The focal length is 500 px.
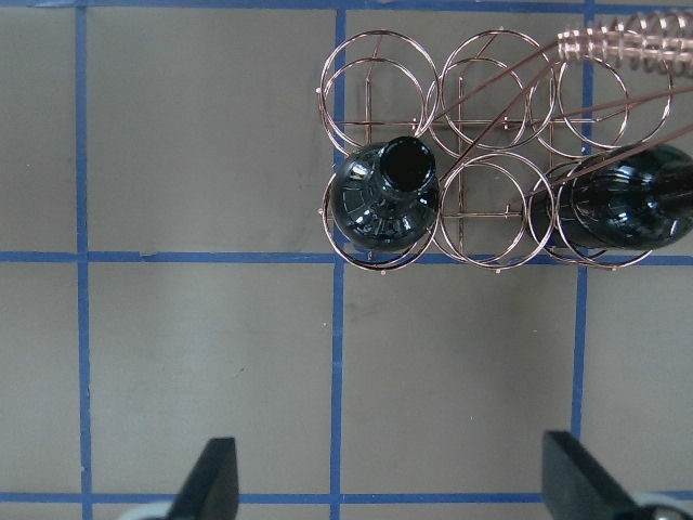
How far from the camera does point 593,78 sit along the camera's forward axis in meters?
0.480

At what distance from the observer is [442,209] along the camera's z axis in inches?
18.29

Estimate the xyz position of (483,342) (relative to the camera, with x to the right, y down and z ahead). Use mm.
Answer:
(128, 84, 490)

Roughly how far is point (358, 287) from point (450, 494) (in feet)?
0.745

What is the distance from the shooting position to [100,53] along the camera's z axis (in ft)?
1.534

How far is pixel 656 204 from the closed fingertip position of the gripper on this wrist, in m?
0.243

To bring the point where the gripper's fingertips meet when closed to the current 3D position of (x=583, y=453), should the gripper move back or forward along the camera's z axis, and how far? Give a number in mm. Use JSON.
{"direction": "back", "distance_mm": 31}

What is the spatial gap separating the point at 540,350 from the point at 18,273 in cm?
51.1

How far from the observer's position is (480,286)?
0.487 meters

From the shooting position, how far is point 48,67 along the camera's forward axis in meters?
0.467

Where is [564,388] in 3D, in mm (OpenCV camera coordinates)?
(209, 130, 494)

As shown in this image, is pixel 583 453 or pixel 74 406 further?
pixel 74 406

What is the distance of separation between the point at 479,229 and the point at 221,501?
0.400m

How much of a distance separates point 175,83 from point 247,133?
8.1cm

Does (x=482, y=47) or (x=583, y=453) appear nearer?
(x=583, y=453)

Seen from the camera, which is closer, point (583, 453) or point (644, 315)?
point (583, 453)

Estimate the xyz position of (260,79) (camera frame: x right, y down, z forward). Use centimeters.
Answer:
(-8.7, -16.7, 47.2)

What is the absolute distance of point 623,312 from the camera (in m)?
0.491

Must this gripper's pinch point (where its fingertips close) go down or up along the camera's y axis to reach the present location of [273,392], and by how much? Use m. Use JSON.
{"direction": "down", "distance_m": 0.073}

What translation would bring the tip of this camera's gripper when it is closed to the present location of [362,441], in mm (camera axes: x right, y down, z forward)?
(-2, 122, 334)

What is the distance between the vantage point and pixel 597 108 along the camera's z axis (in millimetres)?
475

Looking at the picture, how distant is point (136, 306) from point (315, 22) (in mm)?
319

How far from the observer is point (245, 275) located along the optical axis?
1.583ft

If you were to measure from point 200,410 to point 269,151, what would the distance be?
260 mm

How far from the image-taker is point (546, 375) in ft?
1.618
